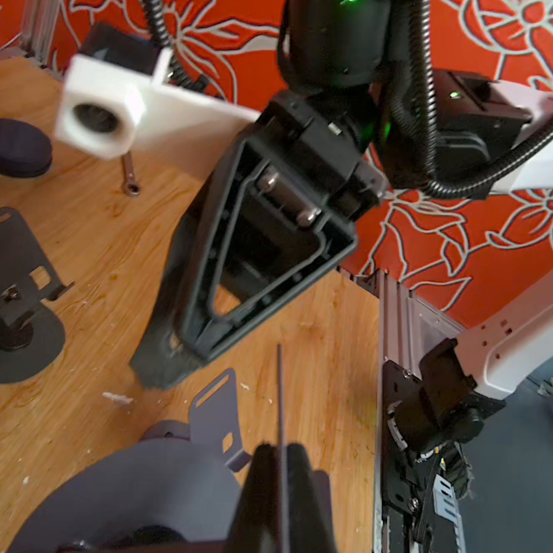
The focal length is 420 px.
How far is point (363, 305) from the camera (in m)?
0.71
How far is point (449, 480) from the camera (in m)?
0.55
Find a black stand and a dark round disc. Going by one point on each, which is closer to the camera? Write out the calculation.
Black stand: pixel (0, 346), depth ≈ 36.9 cm
Dark round disc: pixel (13, 147), depth ≈ 50.8 cm
Comparison: 36.9 < 50.8
Closer to the camera: black stand
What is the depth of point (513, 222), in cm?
73.0
